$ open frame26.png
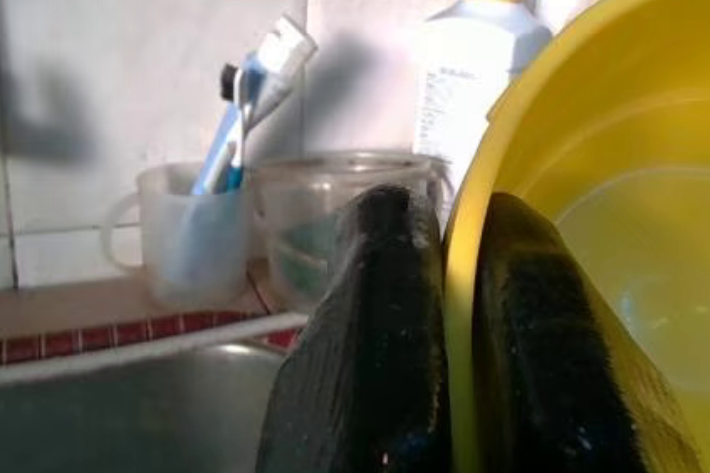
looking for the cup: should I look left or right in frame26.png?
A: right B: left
B: left
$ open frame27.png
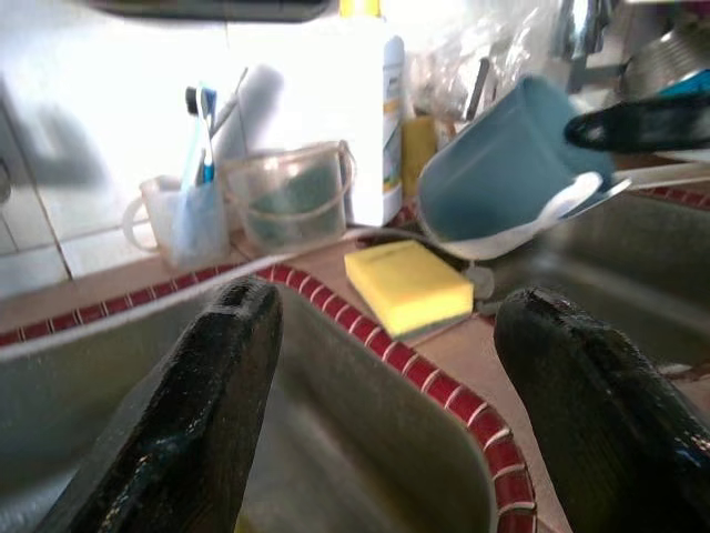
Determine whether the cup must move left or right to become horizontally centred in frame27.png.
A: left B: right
A: left
